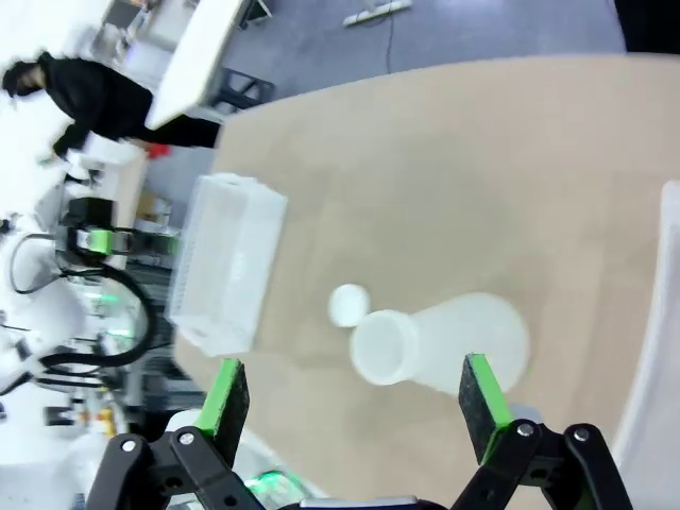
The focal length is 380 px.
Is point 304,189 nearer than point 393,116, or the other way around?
point 393,116

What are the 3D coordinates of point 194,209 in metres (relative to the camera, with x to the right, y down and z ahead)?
(-0.278, -0.098, 0.694)

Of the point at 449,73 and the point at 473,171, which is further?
the point at 449,73

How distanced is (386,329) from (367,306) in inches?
8.82

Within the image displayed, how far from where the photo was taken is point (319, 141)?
0.58 m

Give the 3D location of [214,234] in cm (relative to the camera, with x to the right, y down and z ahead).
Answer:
(-25.0, -5.3, 73.1)

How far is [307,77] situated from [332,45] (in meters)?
0.25

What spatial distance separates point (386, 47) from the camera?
1749mm

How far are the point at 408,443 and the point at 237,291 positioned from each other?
33.9 cm

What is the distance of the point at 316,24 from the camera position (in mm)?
2233

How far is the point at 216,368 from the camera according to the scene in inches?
27.07

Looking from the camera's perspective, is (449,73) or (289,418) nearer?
(449,73)

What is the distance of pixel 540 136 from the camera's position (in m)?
0.35

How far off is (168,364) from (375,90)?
6.510 feet

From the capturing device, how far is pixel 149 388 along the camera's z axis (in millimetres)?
1743

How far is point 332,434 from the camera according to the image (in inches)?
18.47

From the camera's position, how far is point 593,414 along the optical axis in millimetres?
267

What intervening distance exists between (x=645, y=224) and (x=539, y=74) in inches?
7.97

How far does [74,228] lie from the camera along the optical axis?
370 millimetres

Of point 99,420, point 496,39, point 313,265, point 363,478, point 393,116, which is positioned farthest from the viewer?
point 99,420

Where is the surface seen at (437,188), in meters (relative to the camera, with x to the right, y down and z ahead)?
(0.109, -0.083, 0.425)

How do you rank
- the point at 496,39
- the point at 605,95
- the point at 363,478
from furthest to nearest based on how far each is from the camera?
the point at 496,39
the point at 363,478
the point at 605,95

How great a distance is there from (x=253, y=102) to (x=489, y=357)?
2388 mm
